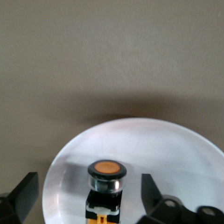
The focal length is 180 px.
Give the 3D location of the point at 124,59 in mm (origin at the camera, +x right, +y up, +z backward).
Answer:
(11, 46, -160)

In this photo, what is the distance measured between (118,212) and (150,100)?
0.101m

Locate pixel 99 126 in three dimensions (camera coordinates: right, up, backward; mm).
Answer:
(-12, -13, -163)

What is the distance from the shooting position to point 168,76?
15.8 cm

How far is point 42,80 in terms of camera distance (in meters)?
0.173

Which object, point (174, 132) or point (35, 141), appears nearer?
point (174, 132)

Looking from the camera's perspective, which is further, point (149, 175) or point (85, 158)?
point (85, 158)

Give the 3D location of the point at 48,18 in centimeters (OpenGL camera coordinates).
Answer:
(-5.8, 8.6, -16.2)

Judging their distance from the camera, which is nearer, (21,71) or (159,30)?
(159,30)

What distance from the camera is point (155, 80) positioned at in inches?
6.29

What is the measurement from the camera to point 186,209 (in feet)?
0.359

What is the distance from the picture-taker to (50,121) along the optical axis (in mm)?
179

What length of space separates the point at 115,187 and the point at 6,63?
0.156 metres

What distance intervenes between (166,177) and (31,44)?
17.9 cm

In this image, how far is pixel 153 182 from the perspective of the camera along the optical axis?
0.133 meters

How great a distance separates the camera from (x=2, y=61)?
17.5cm

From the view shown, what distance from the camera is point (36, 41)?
0.550 feet

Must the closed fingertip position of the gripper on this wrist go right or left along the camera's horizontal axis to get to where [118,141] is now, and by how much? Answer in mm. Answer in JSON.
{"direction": "right", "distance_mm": 24}

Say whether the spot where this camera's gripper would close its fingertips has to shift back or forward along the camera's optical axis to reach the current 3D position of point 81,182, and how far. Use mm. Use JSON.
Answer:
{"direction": "forward", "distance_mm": 20}

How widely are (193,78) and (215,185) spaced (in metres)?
0.094

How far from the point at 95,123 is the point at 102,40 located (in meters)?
0.077

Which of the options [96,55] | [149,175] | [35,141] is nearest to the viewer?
[149,175]

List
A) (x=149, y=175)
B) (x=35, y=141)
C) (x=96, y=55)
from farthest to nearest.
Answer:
(x=35, y=141), (x=96, y=55), (x=149, y=175)

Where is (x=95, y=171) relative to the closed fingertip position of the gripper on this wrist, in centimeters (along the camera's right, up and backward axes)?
(0.4, 1.0, 1.2)

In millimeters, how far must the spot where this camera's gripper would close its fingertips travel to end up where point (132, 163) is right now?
40

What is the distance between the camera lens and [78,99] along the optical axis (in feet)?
0.562

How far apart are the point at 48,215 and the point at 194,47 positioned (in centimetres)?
21.6
